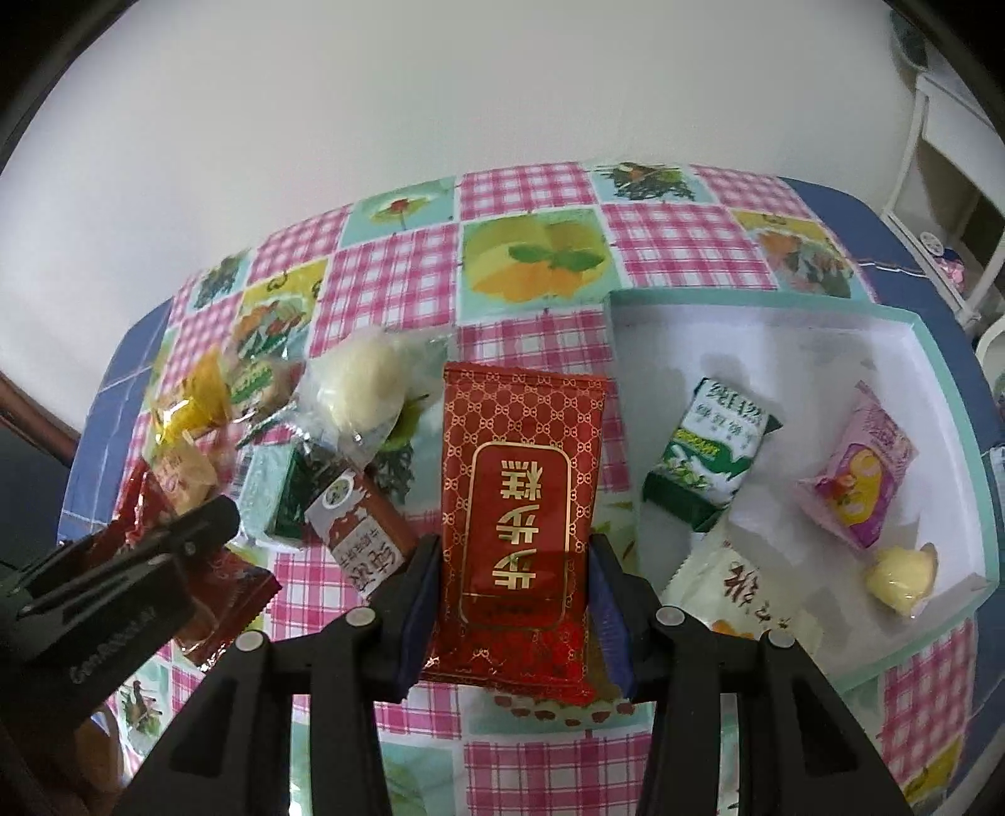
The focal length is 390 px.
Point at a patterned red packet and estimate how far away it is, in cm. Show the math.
Location: (521, 434)
Edges: (443, 528), (587, 538)
Size in pixels = sqrt((587 - 443)^2 + (538 - 528)^2) = 144 px
True size: about 4.5 cm
Depth = focal length * true size / size in pixels = 390 * 4.5 / 144 = 12.2 cm
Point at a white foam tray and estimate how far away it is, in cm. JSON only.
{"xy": [797, 352], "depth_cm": 20.4}
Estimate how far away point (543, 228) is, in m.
0.280
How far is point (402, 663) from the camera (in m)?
0.069
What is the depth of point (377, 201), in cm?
33.4
